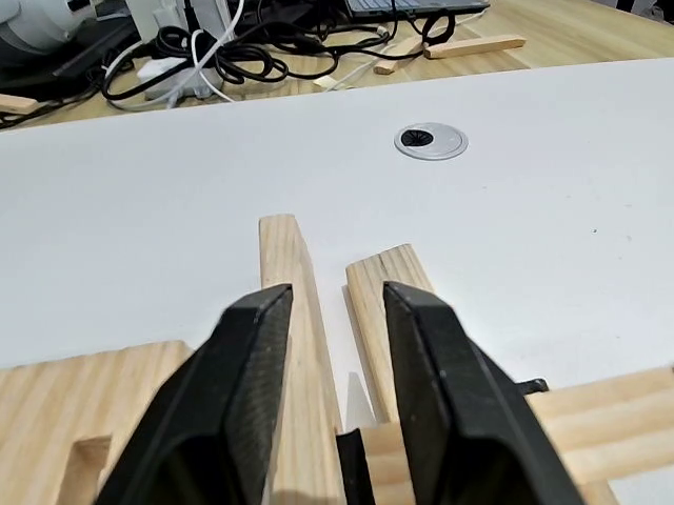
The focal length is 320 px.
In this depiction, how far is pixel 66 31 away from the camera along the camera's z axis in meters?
0.411

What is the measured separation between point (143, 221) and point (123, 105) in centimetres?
24.1

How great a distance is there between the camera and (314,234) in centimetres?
19.9

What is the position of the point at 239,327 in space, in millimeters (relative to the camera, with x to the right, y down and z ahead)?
(-22, 13, 72)

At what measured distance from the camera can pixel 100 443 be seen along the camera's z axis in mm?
108

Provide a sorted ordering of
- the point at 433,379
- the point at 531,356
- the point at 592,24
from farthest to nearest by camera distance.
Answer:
1. the point at 592,24
2. the point at 531,356
3. the point at 433,379

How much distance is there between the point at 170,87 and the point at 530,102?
0.374 m

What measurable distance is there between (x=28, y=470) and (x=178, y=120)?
306mm

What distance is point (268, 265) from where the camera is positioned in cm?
14.8

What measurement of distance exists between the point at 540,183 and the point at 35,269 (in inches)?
12.90

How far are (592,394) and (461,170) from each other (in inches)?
6.59

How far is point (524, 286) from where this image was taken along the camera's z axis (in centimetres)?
16.4

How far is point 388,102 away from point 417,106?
0.029 m

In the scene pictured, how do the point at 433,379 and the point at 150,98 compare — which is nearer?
the point at 433,379

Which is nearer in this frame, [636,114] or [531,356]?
[531,356]

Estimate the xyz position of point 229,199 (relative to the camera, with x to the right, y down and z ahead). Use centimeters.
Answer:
(-7.6, -5.1, 22.7)

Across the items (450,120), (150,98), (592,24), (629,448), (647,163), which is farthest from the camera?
(592,24)

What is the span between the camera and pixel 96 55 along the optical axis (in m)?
0.442

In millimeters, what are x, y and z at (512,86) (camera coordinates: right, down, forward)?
(175, -183, 317)

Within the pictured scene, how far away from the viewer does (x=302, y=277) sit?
0.466 ft

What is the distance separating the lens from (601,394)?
0.366 feet

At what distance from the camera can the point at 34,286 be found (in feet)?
0.605

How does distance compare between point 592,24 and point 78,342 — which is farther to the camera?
point 592,24
